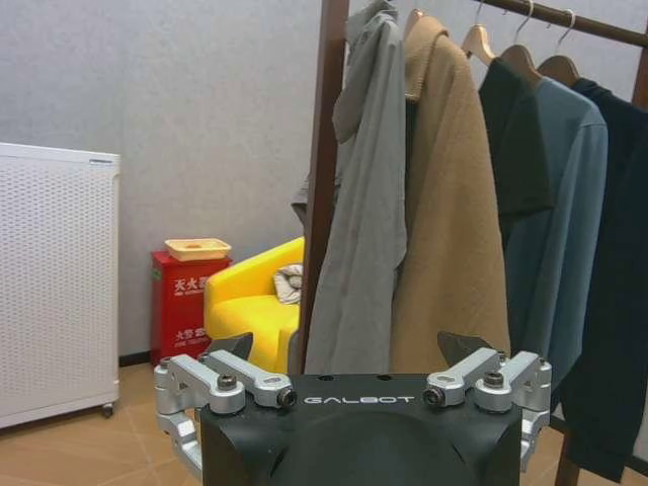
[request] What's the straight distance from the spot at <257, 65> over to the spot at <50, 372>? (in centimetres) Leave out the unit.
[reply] 177.9
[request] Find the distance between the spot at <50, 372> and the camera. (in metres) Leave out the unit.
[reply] 1.463
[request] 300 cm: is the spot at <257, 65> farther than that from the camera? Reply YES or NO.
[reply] NO
